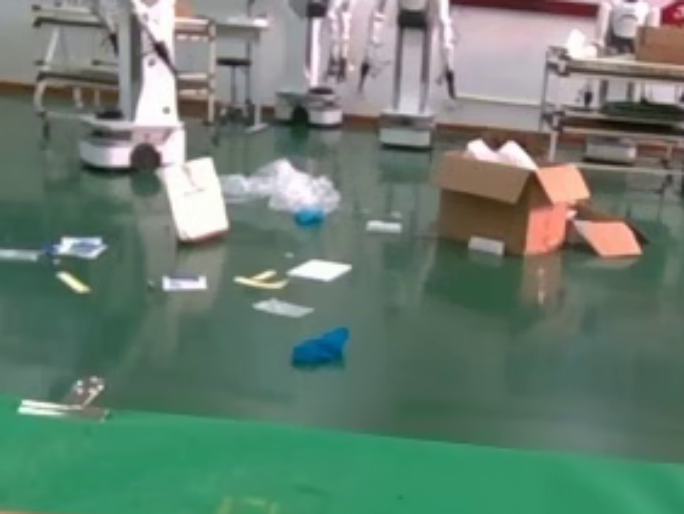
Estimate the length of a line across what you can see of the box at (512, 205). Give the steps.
True size ≈ 58.9 cm
Edges: (442, 198), (567, 212)
Apparent size = √((567 − 442)² + (212 − 198)²) = 126 px
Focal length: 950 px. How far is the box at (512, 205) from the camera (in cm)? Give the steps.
Distance = focal length × true size ÷ apparent size = 950 × 58.9 ÷ 126 = 444.1 cm
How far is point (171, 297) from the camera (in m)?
3.43
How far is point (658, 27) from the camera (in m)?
5.91
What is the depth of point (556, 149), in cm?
642.5
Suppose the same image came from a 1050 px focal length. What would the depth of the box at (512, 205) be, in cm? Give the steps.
Distance = focal length × true size ÷ apparent size = 1050 × 58.9 ÷ 126 = 490.8 cm
